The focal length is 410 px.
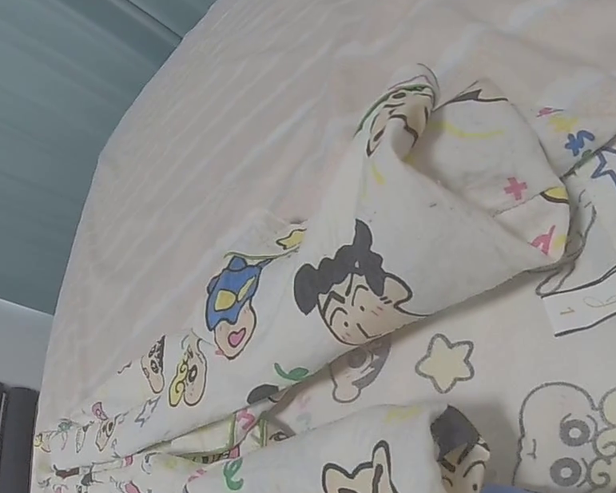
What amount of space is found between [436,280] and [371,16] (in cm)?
29.4

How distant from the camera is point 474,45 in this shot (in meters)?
0.221

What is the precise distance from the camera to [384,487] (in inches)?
3.61

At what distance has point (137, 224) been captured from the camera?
1.859ft

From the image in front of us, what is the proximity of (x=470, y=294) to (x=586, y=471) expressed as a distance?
0.223 feet

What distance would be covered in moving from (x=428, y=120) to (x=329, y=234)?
5.5cm

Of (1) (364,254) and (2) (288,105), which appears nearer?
(1) (364,254)

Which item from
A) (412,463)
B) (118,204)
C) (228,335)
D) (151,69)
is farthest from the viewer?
(151,69)

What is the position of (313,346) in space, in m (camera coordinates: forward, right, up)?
(0.157, 0.001, -0.037)

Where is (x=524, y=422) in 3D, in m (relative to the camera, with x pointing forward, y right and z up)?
(0.107, 0.066, -0.052)

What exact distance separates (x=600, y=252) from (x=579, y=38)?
0.396ft

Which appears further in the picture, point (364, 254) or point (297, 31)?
point (297, 31)

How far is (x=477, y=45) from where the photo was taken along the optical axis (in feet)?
0.722

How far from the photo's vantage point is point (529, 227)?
0.418 ft

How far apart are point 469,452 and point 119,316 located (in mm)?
448

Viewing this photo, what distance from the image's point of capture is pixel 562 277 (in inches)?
4.85

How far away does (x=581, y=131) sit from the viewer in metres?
0.136

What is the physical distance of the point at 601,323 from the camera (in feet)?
0.346

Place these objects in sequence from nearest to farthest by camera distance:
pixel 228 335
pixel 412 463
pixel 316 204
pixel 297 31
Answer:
pixel 412 463 < pixel 228 335 < pixel 316 204 < pixel 297 31

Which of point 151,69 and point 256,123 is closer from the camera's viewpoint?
point 256,123

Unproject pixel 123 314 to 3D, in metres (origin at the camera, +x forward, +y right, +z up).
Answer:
(0.452, -0.203, -0.063)

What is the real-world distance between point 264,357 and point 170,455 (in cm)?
10.9

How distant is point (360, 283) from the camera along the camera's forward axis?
0.141m
